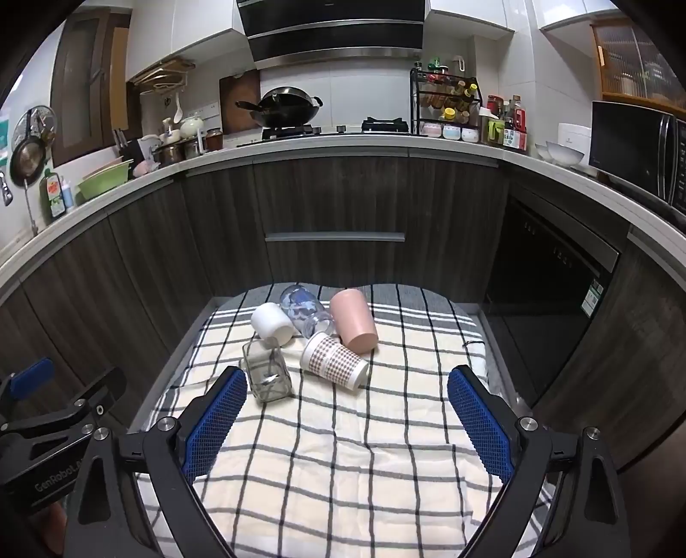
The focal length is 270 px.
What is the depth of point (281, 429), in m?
0.352
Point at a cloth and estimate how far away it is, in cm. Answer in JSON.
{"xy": [372, 471], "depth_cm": 29.3}
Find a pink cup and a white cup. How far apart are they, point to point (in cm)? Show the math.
Pink cup: at (348, 307), depth ≈ 48.4 cm
White cup: at (270, 322), depth ≈ 46.6 cm
Difference in the image plane ≈ 14.5 cm
Depth difference = 48.4 − 46.6 = 1.8 cm
Distance = √(difference in the image plane² + depth difference²) = √(14.5² + 1.8²) = 14.6 cm
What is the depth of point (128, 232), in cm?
69.8
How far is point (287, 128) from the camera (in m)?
1.046
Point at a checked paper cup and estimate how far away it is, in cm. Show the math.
Location: (325, 357)
Opposite edges: (305, 347), (366, 373)
Apparent span = √((366 − 305)² + (373 − 347)²) = 66 px
Physical span ≈ 10.3 cm
Depth = focal length × physical span ÷ apparent span = 270 × 10.3 ÷ 66 = 42.1 cm
